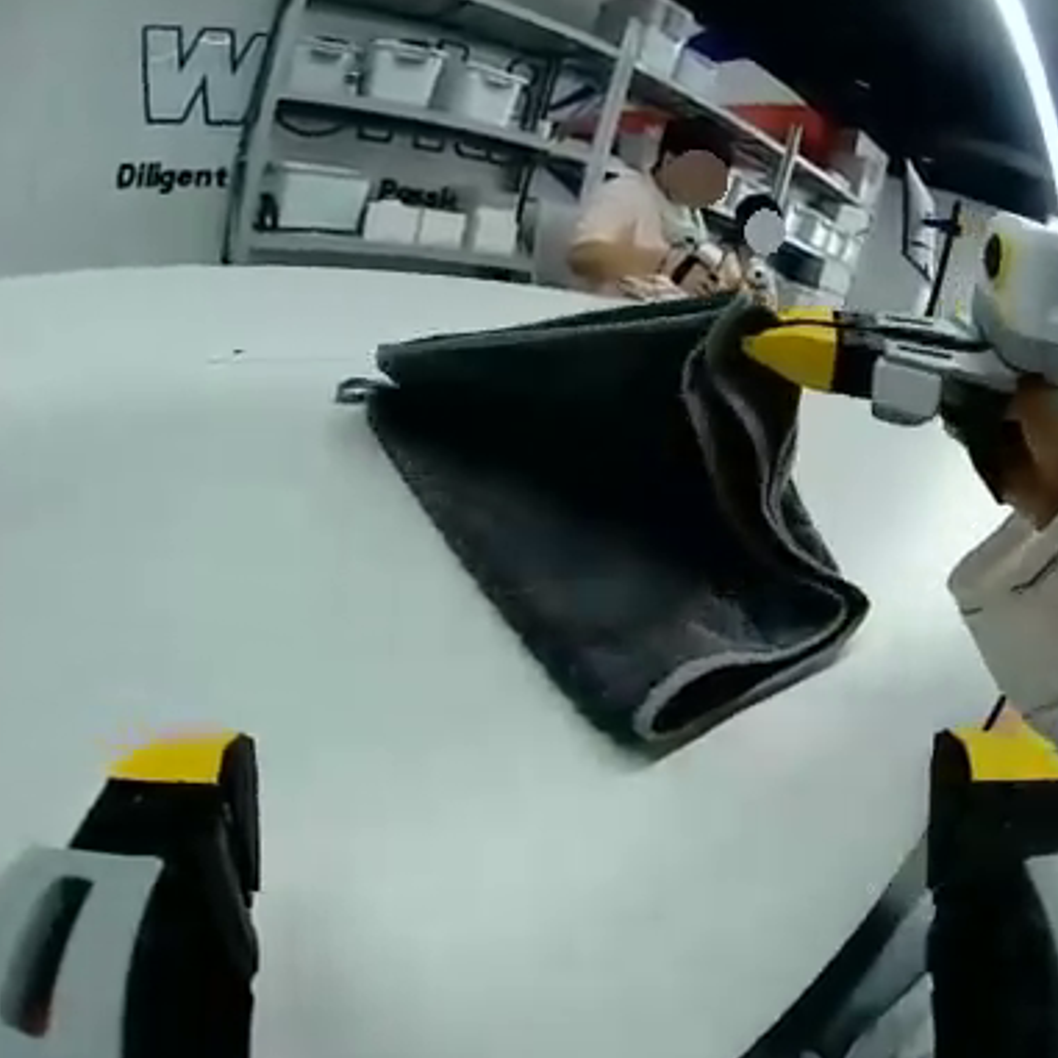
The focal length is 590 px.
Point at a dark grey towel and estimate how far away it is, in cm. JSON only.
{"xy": [598, 456], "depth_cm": 34.0}
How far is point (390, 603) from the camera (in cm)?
24.3
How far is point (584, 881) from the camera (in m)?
0.148
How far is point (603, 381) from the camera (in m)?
0.321
